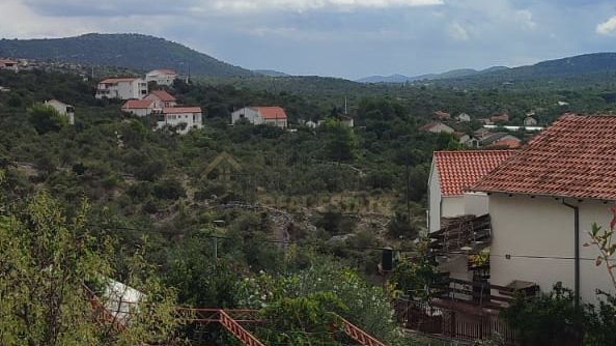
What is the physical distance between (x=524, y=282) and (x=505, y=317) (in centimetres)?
123

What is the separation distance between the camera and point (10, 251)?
660cm

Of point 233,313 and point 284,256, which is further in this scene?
point 284,256

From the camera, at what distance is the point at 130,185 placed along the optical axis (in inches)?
1855

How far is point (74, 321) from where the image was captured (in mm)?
6566

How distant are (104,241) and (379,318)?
7.90 metres

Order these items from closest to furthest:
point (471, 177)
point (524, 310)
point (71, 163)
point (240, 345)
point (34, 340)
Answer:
point (34, 340) → point (240, 345) → point (524, 310) → point (471, 177) → point (71, 163)

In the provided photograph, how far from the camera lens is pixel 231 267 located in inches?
665

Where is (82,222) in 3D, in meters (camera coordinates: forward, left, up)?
(7.24, 1.86, -0.41)

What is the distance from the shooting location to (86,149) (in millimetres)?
54615

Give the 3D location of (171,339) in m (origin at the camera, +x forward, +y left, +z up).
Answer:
(7.62, 1.18, -1.44)

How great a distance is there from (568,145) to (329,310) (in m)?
9.76

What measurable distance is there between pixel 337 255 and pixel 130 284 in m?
29.0

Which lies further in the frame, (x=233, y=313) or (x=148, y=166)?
(x=148, y=166)

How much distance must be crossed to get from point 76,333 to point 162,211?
125 ft

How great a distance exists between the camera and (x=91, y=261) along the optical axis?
6861 mm

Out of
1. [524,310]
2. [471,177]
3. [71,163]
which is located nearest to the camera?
[524,310]

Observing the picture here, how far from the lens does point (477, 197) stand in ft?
74.3

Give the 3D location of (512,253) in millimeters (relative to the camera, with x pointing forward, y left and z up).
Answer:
(20558, -4741, -1862)

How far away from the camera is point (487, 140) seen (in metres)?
70.2

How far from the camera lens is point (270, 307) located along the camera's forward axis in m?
13.5

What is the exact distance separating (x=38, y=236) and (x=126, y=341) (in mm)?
1141

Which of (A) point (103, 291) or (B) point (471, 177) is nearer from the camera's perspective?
(A) point (103, 291)
